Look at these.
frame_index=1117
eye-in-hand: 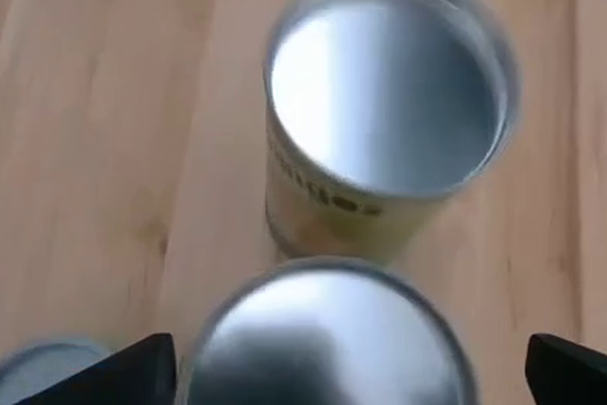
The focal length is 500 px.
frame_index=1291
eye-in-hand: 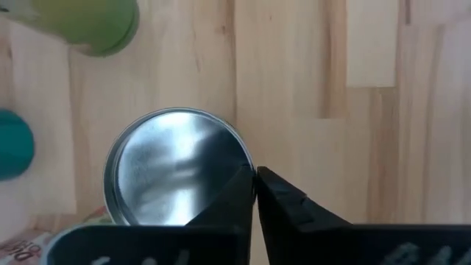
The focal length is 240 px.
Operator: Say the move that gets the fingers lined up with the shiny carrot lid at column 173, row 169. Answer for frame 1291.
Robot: 3.8 cm to the left and 0.4 cm up
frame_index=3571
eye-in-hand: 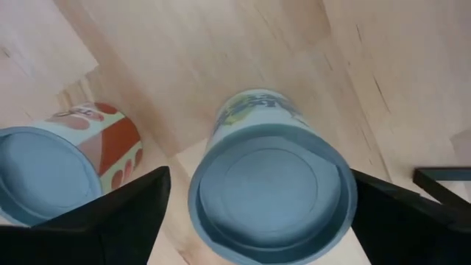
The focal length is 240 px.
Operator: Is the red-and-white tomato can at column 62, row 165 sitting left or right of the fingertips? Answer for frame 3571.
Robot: Left
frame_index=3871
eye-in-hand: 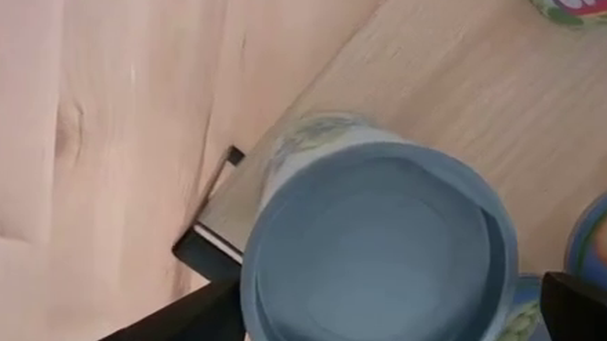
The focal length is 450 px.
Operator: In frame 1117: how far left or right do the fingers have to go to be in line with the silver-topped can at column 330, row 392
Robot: 0.7 cm to the left
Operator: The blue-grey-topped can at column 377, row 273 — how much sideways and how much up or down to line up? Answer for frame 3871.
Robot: 0.7 cm to the left and 0.5 cm up
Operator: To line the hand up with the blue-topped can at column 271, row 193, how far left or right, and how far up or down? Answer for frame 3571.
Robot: 0.4 cm to the right and 0.1 cm down
